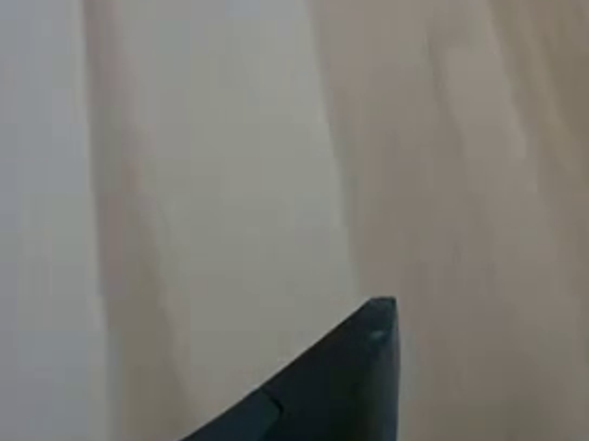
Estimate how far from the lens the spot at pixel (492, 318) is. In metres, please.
0.137
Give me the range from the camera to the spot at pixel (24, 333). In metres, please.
0.130
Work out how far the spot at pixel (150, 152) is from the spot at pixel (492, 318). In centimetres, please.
7.4
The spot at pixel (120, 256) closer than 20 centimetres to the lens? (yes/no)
yes
